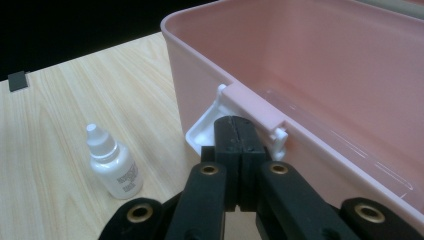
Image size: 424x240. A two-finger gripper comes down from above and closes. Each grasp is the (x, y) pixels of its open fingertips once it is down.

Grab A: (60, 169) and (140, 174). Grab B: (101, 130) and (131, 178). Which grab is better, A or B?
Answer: B

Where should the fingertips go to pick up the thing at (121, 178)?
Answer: [[71, 167], [140, 148]]

